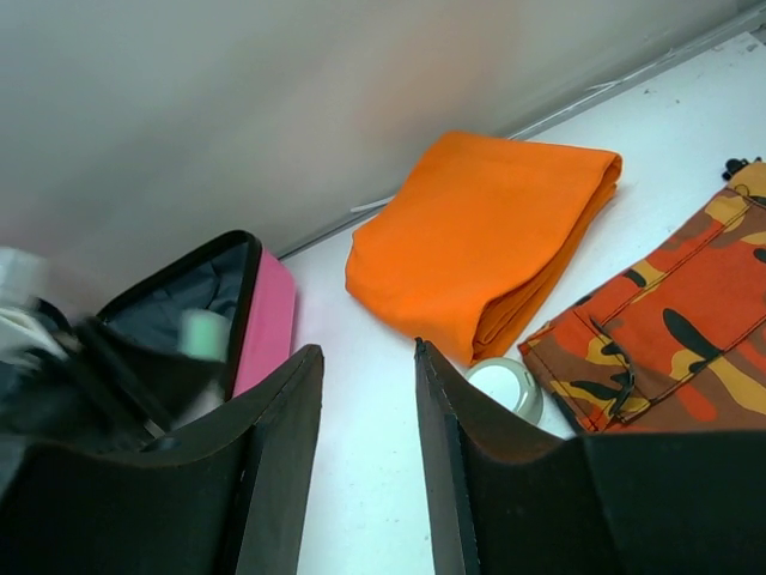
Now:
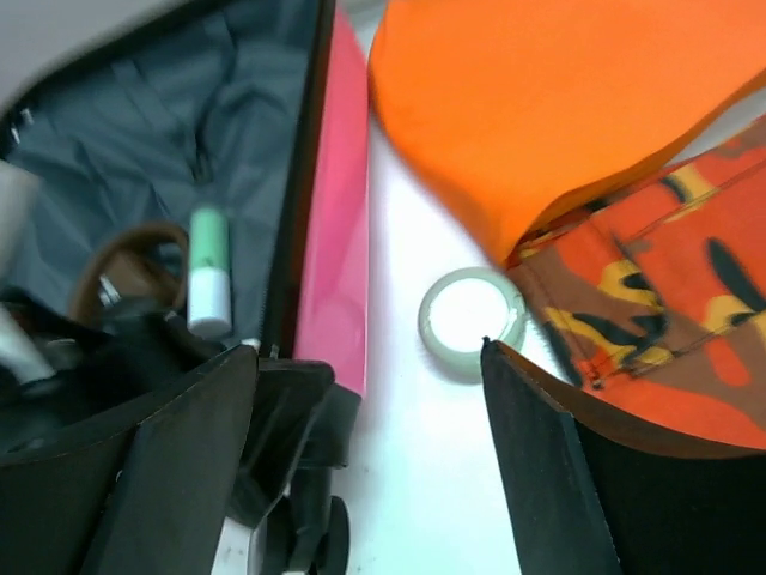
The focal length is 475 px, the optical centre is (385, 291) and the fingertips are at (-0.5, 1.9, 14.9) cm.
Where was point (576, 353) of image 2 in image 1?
[578, 413]
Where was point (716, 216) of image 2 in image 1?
[668, 293]
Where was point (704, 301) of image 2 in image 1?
[668, 357]
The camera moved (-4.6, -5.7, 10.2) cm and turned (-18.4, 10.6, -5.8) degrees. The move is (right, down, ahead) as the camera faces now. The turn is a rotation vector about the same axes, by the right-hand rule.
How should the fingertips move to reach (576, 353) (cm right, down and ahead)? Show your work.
In image 1: (578, 413)
Lens distortion: small
Without the rotation = (578, 413) rotated by (18.4, -10.6, 5.8) degrees = (472, 268)
Parallax in x = 472 - 576 = -104 px
Pixels from centre = 472 - 385 = 87 px
Depth = (focal length · move right - pixels from centre · move ahead) / parallax = (475 · (-4.6) - 87 · 10.2) / (-104) = (-2185 - 887.4) / (-104) = -3072.4 / (-104) = 29.5 cm
Right of the camera = (x - centre x) · depth / focal length = (576 - 385) · 29.5 / 475 = 11.9 cm
Down from the camera = (y - centre y) · depth / focal length = (353 - 291) · 29.5 / 475 = 3.9 cm
From the fingertips = (right, down, depth) - fingertips = (11.9, 3.9, 29.5) - (-0.5, 1.9, 14.9) = (12.4, 2.0, 14.6) cm
Would the fingertips close on that exact spot? no
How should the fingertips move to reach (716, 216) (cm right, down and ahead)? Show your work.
In image 1: (668, 293)
Lens distortion: small
Without the rotation = (668, 293) rotated by (18.4, -10.6, 5.8) degrees = (574, 166)
Parallax in x = 574 - 716 = -142 px
Pixels from centre = 574 - 385 = 189 px
Depth = (focal length · move right - pixels from centre · move ahead) / parallax = (475 · (-4.6) - 189 · 10.2) / (-142) = (-2185 - 1927.8) / (-142) = -4112.8 / (-142) = 29.0 cm
Right of the camera ≈ 20.5 cm
Down from the camera ≈ -4.6 cm
From the fingertips = (right, down, depth) - fingertips = (20.5, -4.6, 29.0) - (-0.5, 1.9, 14.9) = (21.0, -6.5, 14.1) cm
Would the fingertips close on that exact spot? no
